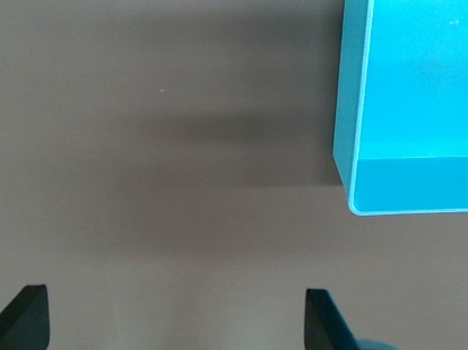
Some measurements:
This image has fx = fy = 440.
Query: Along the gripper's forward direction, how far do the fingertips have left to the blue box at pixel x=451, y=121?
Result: 12.6 inches along the approach axis.
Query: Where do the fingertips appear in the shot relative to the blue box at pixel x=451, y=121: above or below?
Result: The fingertips appear below the blue box at pixel x=451, y=121 in the shot.
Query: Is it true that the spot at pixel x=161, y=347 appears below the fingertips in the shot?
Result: Yes.
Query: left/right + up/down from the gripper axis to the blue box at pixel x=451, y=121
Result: You'd move 11.1 inches to the right and 1.7 inches up.
